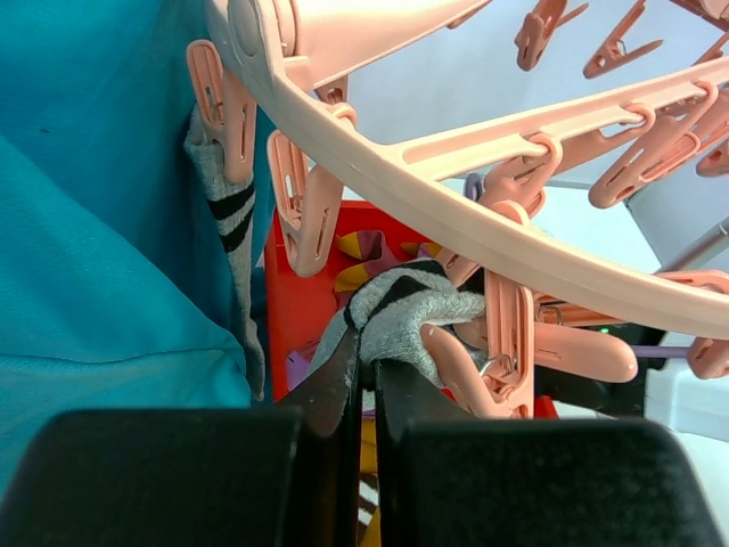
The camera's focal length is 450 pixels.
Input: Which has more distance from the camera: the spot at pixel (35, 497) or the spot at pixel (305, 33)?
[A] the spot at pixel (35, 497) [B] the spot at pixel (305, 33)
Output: B
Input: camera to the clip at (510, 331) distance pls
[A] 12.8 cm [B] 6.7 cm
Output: A
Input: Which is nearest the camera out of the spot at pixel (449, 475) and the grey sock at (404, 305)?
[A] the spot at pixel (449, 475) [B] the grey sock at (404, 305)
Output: A
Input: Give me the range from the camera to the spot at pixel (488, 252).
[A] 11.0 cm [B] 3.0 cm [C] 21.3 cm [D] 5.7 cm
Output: A
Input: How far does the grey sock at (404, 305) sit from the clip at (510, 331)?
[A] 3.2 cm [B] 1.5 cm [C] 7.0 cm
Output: A
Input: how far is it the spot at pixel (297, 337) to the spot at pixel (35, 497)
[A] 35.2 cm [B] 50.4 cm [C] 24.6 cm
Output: B
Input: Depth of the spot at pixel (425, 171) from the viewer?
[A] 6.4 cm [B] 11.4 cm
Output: B
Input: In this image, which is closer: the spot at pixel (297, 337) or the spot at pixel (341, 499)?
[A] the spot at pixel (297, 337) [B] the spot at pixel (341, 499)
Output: B
